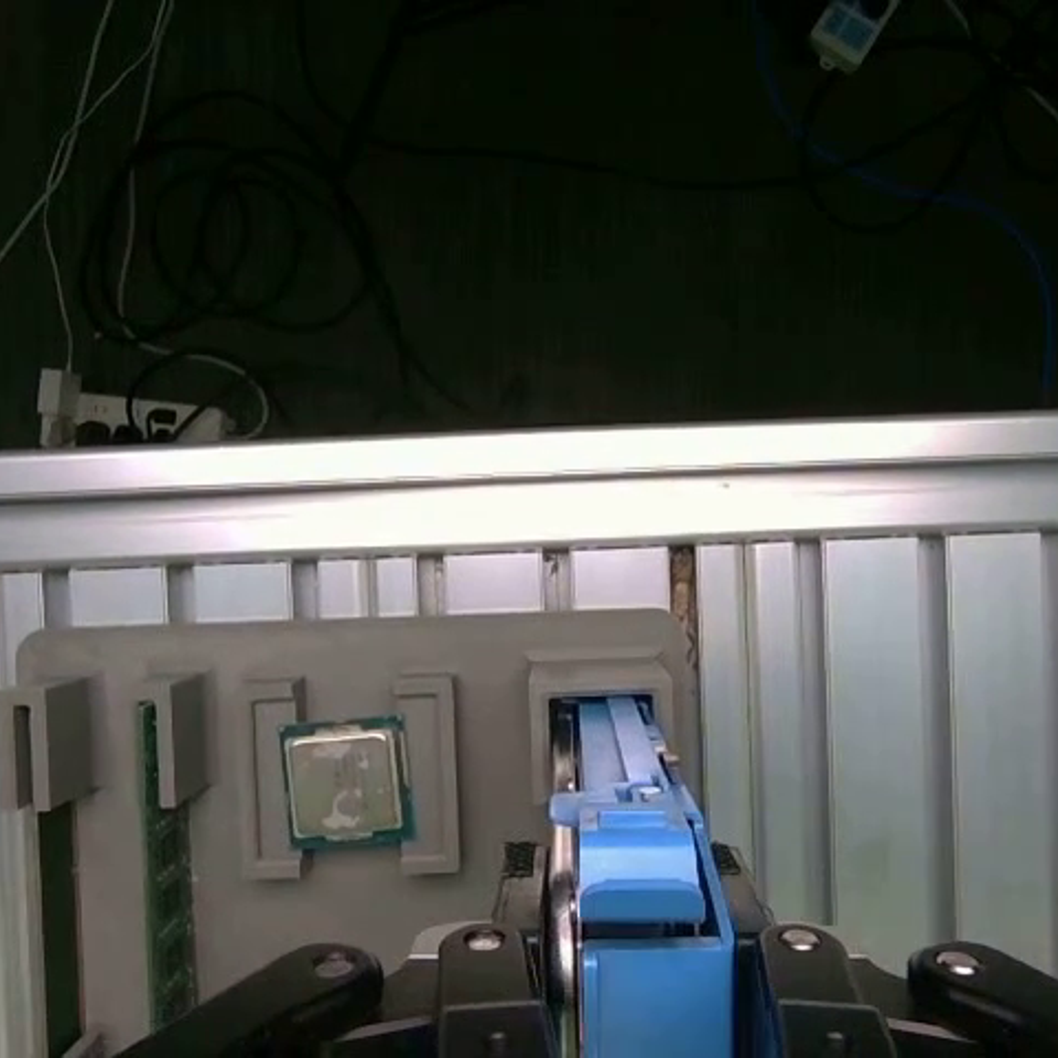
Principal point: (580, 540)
From the gripper camera's point of view, where exactly is the disk? Please answer with x, y, z in cm using the axes x right, y down, z forward.
Answer:
(0.8, 4.6, 19.7)
Estimate the offset from the camera to the processor chip in cm, expressed along x right, y down, z forward.
Answer:
(-7.0, 7.2, 25.6)
